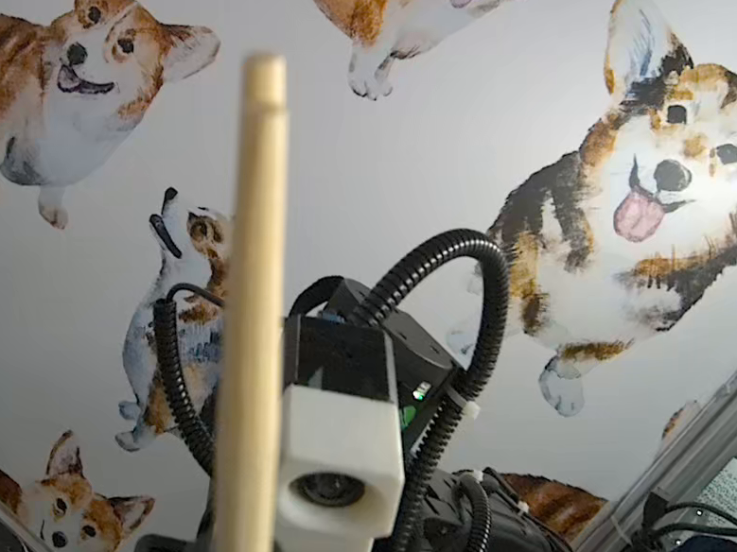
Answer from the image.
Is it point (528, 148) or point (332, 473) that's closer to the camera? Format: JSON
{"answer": "point (332, 473)"}
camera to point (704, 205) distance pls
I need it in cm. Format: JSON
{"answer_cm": 74.5}
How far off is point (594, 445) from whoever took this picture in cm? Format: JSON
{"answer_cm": 77.5}
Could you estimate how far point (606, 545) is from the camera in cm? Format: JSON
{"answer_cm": 77.0}
